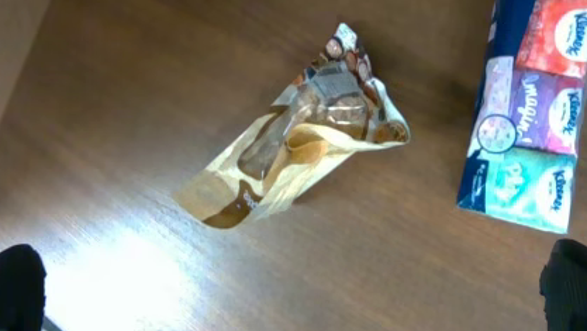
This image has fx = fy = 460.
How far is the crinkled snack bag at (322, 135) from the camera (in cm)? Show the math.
Real size ~ 17.3 cm
Edges: (232, 227), (378, 79)
Apparent size = sqrt((378 - 232)**2 + (227 - 79)**2) = 208 px
Distance from the camera = focal length * real size / apparent size = 460 * 17.3 / 208 = 38.3 cm
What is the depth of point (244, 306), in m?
0.44
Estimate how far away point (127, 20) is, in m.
0.51
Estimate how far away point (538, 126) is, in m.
0.31
